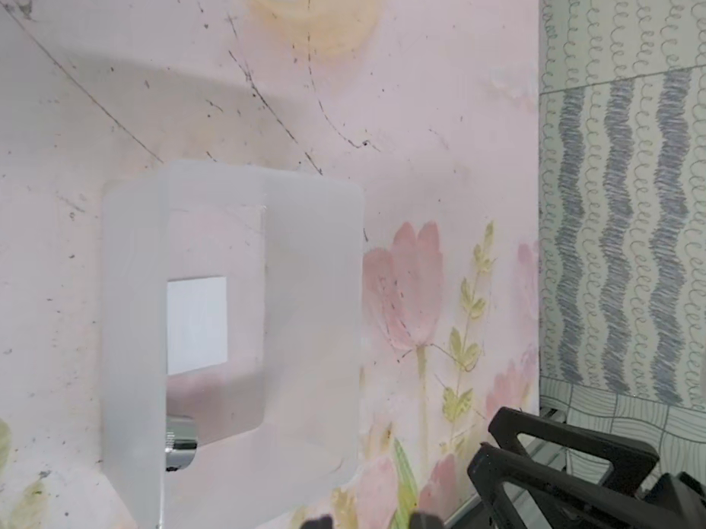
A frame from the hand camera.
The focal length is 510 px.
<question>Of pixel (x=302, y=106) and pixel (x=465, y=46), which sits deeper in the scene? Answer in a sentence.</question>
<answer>My answer is pixel (x=465, y=46).</answer>
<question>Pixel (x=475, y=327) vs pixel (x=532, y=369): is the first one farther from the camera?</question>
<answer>no</answer>
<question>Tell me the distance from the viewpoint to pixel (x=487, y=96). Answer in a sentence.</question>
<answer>I'd say 19.2 inches.</answer>
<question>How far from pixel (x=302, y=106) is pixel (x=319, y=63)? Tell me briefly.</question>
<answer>Just about 1.2 inches.</answer>
